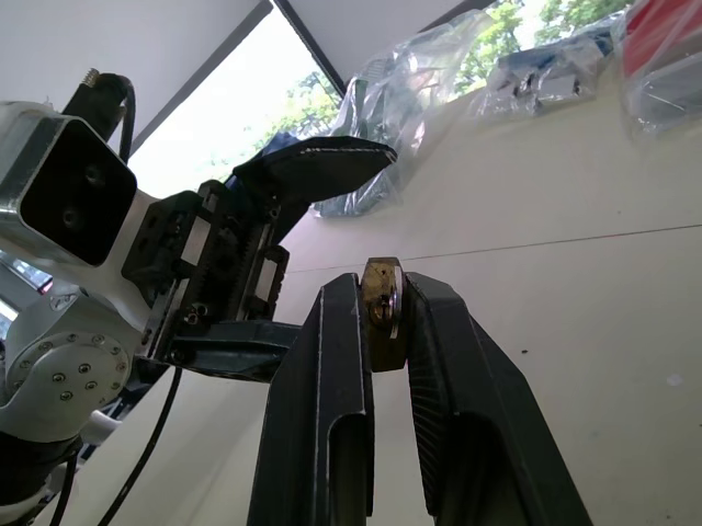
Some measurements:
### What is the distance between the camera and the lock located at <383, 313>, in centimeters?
9 cm

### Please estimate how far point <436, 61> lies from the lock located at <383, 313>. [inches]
21 in

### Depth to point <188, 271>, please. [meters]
0.15 m

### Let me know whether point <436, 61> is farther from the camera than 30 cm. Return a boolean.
true

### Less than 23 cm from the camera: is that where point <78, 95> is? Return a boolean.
true

